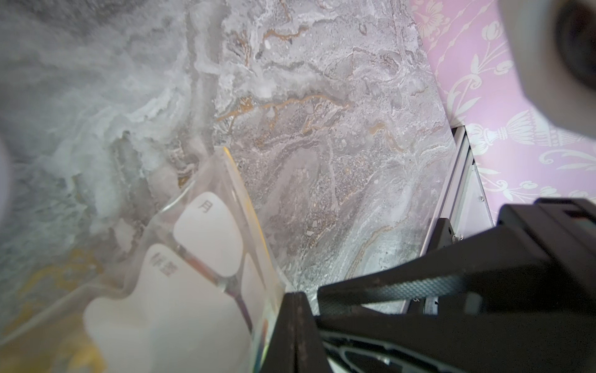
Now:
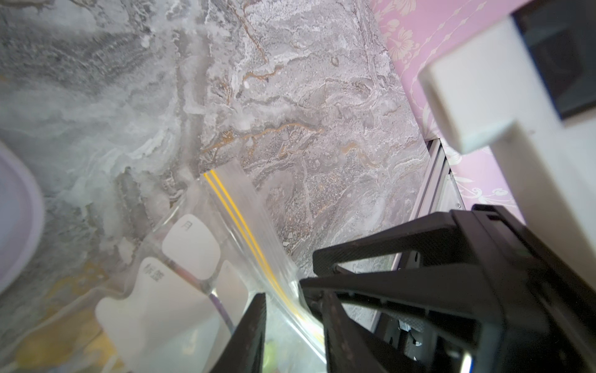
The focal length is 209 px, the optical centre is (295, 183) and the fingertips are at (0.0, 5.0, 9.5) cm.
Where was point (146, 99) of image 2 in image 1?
[149, 48]
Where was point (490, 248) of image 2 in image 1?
out of view
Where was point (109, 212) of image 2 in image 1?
[102, 186]
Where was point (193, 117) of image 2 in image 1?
[206, 77]
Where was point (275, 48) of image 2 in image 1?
[299, 6]
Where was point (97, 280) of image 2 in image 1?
[88, 271]
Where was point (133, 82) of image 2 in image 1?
[132, 26]
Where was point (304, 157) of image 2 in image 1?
[330, 135]
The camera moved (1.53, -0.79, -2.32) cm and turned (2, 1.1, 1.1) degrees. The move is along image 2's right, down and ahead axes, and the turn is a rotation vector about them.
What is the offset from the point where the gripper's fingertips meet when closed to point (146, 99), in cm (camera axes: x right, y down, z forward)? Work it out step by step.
In image 1: (149, 48)
Lens distortion: small
Without the rotation = (149, 48) rotated by (-2, -1.1, -1.1) degrees = (144, 59)
Parallax in y = 59 - 99 = -40 px
Pixels from centre = 59 - 183 = -124 px
Depth = (focal length × move down - pixels from centre × move ahead) / parallax = (209 × (-0.79) - (-124) × (-2.32)) / (-40) = (-165.11 - 287.68) / (-40) = -452.79 / (-40) = 11.3 cm
Right of the camera ≈ -8.1 cm
Down from the camera ≈ -4.3 cm
From the fingertips = (right, down, depth) - fingertips = (-8.1, -4.3, 11.3) - (0.0, 5.0, 9.5) = (-8.1, -9.3, 1.8) cm
Between the fingers? no
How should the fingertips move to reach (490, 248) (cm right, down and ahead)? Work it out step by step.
In image 1: out of view, so can't triangulate
Depth ≈ 8.5 cm
Right of the camera ≈ 8.0 cm
Down from the camera ≈ 2.5 cm
From the fingertips = (right, down, depth) - fingertips = (8.0, 2.5, 8.5) - (0.0, 5.0, 9.5) = (8.0, -2.5, -1.0) cm
Between the fingers? no
